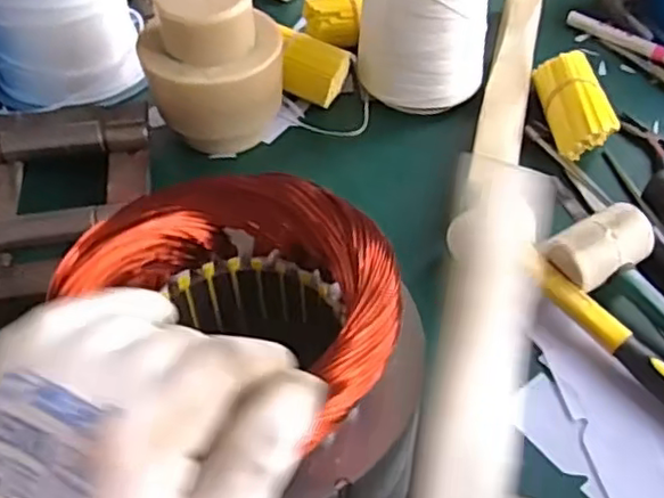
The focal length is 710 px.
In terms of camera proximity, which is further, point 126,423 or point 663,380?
point 663,380

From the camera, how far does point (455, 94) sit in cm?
64.5

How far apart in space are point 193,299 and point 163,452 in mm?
140

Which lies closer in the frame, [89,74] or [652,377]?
[652,377]

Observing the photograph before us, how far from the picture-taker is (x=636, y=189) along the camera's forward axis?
22.94 inches

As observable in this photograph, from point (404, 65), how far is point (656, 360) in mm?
327

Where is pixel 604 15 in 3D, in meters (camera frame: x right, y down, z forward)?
(0.300, -0.257, 0.759)

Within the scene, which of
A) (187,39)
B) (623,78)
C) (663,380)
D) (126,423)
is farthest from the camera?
(623,78)

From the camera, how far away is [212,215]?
0.33 m

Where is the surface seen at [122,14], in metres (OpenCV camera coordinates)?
(-0.190, -0.216, 0.680)

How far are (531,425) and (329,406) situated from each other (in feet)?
0.77

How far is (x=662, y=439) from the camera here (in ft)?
1.40

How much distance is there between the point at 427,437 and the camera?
0.868 ft

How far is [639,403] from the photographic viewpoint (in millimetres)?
438

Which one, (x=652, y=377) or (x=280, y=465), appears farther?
(x=652, y=377)

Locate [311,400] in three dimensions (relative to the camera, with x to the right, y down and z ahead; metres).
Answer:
(-0.006, 0.048, 0.224)

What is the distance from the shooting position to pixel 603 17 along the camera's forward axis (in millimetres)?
757

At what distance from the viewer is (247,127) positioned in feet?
1.97

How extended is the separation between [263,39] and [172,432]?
434 mm

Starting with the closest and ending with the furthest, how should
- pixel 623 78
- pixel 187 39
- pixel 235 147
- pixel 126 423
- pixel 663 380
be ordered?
pixel 126 423 < pixel 663 380 < pixel 187 39 < pixel 235 147 < pixel 623 78

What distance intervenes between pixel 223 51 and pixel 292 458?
40.4cm

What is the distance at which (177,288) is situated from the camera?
335 millimetres
